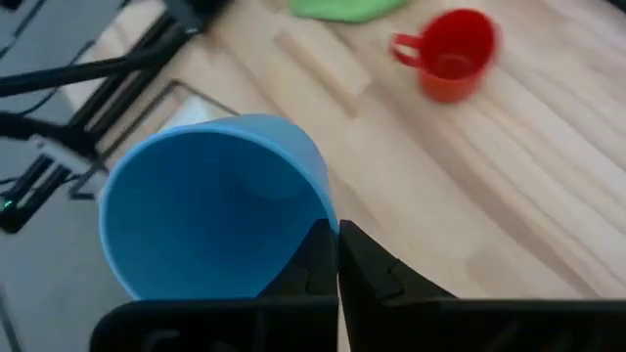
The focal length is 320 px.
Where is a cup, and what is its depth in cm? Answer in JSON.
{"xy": [216, 195], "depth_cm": 17.2}
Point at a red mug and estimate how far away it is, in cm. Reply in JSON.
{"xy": [455, 45], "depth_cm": 40.7}
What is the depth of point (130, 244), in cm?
11.4
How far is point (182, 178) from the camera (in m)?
0.15
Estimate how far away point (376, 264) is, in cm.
7.3
